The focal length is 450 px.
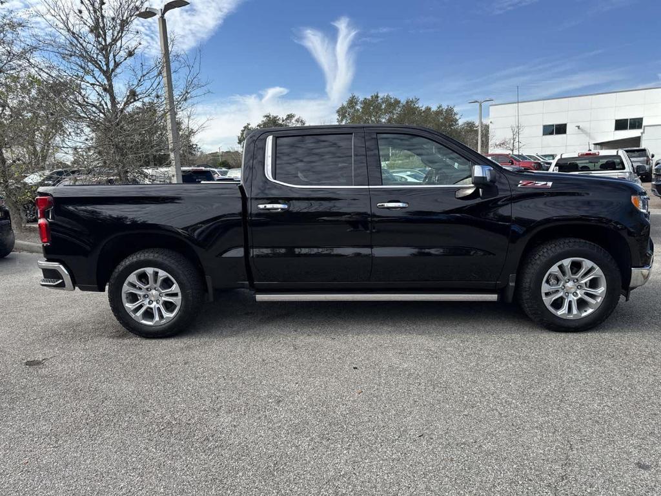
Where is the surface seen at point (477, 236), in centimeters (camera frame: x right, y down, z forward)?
(126, -10, 382)

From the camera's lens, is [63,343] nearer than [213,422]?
No

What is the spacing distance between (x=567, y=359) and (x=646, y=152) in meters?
27.0

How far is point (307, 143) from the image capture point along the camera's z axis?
13.2 feet

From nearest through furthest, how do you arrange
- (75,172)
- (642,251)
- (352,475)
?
1. (352,475)
2. (642,251)
3. (75,172)

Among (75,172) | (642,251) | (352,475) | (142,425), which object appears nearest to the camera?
(352,475)

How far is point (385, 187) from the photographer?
3.85 m

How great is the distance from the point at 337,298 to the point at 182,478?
2088 millimetres

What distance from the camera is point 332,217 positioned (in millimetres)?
3844

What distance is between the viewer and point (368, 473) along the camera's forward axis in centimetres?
222

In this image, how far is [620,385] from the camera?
9.84 ft

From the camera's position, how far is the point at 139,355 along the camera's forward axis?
373cm

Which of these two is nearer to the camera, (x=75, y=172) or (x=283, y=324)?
(x=283, y=324)

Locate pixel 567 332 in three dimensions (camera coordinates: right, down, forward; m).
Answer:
(2.09, 0.75, 3.94)

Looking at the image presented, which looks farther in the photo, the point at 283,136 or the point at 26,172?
the point at 26,172

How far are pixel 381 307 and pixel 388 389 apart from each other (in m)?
1.75

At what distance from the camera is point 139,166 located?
9.21m

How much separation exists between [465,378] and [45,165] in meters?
10.1

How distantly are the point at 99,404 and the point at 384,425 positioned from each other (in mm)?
1872

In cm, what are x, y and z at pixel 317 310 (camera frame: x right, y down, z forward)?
(-14, 67, 476)

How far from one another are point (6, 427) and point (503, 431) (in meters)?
2.95

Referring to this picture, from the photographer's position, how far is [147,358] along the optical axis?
12.1ft

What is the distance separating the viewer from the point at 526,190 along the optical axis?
380 centimetres
